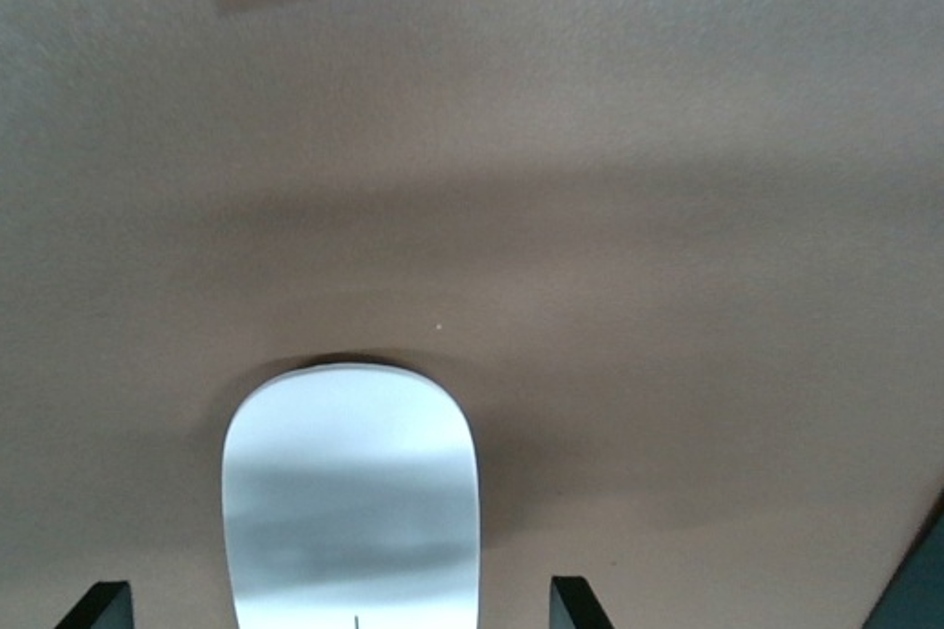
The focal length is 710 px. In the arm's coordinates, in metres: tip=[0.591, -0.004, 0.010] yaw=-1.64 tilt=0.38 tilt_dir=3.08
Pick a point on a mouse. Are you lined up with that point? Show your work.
Mouse: at (351, 546)
Going straight down, the gripper lands at: (345, 586)
Gap right in the picture ~ 0.001 m
Gap up in the picture ~ 0.011 m
Picture right, in the arm's axes = (cos(yaw), sin(yaw)) = (cos(-1.64), sin(-1.64)) = (-0.069, -0.998)
Picture up, in the arm's axes = (-sin(yaw), cos(yaw)) = (0.998, -0.069)
Move = gap right * picture right + gap up * picture up = 0.001 * (-0.069, -0.998) + 0.011 * (0.998, -0.069) = (0.011, -0.002) m
New position = tip + move = (0.591, -0.004) + (0.011, -0.002) = (0.602, -0.006) m
Distance to move = sqrt(0.011**2 + (-0.002)**2) = 0.011 m
Lined up (within 0.02 m)? 0.011 < 0.02, so yes
